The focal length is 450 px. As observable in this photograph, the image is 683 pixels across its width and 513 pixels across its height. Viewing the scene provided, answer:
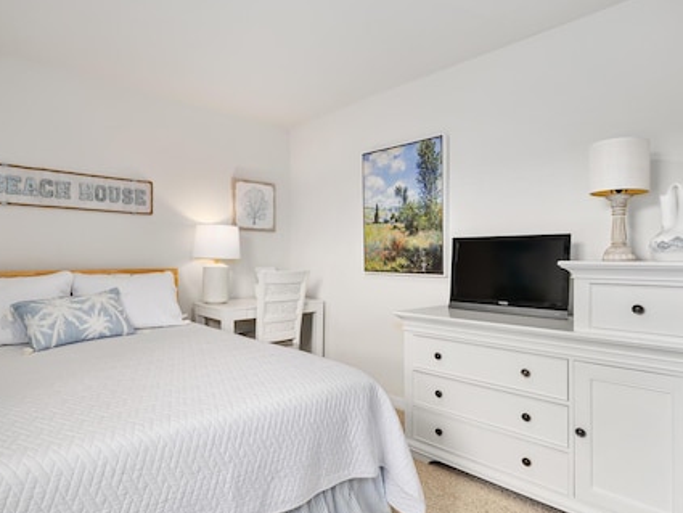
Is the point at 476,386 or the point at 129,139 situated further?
the point at 129,139

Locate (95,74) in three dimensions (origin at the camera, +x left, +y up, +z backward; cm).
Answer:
(169, 125, -296)

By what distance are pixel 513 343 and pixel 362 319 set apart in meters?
1.59

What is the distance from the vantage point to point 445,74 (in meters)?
3.03

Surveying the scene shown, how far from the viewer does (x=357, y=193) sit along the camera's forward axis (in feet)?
11.9

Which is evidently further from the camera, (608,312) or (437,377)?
(437,377)

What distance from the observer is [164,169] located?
342cm

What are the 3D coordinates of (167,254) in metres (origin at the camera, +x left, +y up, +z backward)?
(1.37, 0.01, -3.43)

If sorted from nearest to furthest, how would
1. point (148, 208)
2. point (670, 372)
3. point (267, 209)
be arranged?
point (670, 372), point (148, 208), point (267, 209)

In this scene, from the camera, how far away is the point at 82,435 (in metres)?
1.15

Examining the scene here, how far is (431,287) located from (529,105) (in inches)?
49.8

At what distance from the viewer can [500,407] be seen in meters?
2.18

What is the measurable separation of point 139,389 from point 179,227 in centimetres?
221

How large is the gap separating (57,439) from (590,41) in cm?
287

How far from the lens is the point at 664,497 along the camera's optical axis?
175cm

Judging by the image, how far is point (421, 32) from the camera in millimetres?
2528

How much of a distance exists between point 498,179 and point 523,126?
0.32 metres

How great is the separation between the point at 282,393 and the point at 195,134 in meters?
2.72

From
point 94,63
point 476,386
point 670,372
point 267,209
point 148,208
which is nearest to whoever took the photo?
point 670,372

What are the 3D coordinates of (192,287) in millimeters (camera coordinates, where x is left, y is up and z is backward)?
(1225, -246, -3587)

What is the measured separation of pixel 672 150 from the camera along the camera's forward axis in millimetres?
2177

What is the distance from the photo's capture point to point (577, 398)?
1959mm
